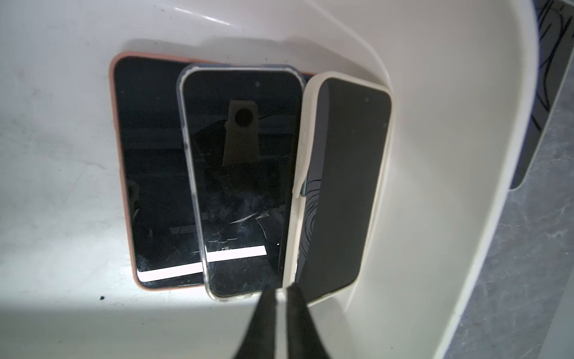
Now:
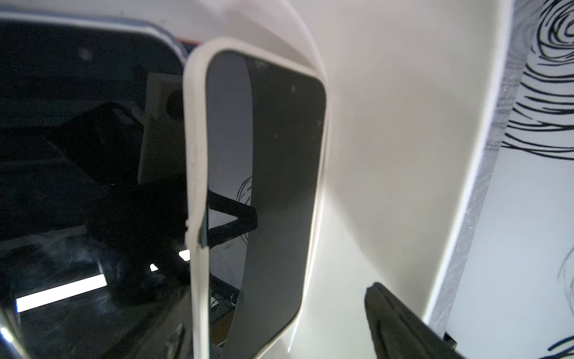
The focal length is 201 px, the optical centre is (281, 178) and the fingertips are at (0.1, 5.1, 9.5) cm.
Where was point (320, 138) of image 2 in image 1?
[385, 132]
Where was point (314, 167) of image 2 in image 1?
[381, 150]
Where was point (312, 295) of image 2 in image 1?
[369, 267]
